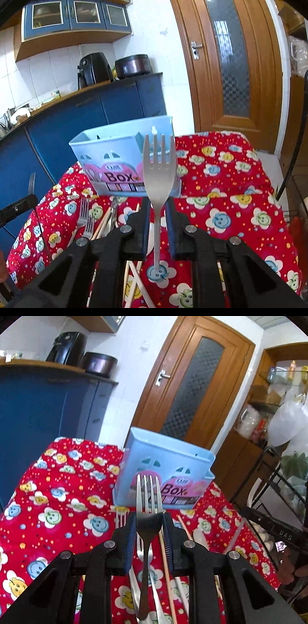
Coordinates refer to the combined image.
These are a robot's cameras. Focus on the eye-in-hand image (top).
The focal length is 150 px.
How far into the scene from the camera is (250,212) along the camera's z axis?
0.180 metres

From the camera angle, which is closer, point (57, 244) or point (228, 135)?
point (57, 244)

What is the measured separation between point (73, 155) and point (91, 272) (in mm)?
747

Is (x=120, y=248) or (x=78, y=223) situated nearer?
(x=120, y=248)

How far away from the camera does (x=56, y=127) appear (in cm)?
58.3

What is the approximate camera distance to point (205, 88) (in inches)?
46.14

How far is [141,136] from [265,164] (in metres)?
1.276

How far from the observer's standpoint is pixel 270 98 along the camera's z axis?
2.898 ft

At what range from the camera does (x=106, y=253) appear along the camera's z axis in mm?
57

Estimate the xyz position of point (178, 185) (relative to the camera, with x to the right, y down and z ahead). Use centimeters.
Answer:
(4.7, 6.1, 27.1)

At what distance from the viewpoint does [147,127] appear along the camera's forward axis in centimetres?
25.7

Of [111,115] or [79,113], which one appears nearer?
[79,113]

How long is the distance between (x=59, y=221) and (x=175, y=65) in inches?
56.05

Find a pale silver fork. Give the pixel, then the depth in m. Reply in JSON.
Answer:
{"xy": [159, 175], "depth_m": 0.116}

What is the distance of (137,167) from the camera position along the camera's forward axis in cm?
23.1

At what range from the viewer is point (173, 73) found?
4.076 ft

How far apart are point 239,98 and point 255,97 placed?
6.07 inches

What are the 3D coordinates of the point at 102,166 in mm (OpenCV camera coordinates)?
(-91, 21, 244)
